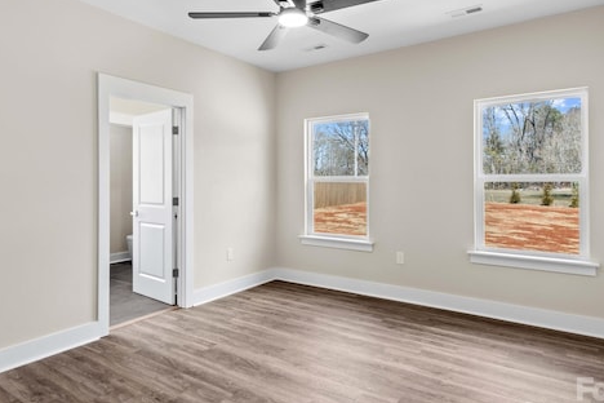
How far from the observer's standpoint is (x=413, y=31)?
3816 millimetres

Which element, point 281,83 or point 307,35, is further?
point 281,83

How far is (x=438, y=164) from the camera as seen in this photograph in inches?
161

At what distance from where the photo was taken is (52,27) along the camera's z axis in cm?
296

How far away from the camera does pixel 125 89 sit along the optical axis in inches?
137

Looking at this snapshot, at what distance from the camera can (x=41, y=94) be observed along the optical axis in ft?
9.64

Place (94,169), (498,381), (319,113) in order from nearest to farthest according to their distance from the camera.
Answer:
(498,381) → (94,169) → (319,113)

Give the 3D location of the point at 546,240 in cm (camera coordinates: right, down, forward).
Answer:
(221, 35, 366)

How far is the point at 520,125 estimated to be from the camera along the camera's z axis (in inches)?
147

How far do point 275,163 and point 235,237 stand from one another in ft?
3.91

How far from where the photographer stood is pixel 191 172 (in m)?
4.16

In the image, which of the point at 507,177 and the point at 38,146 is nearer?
the point at 38,146

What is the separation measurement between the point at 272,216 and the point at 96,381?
3000mm

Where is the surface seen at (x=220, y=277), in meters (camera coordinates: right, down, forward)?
(-0.93, 0.85, 4.56)

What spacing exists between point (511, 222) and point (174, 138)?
3443mm

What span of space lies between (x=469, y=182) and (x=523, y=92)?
95 cm

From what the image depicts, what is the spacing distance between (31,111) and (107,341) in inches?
75.2

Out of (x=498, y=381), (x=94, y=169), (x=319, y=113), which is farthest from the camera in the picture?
(x=319, y=113)

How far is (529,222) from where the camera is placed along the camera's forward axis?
3.72 metres

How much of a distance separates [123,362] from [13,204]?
4.53 ft

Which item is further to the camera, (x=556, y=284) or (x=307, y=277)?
(x=307, y=277)

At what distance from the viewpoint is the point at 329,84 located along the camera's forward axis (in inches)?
190

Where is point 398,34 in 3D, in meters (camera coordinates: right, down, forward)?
(0.96, -1.67, 3.88)
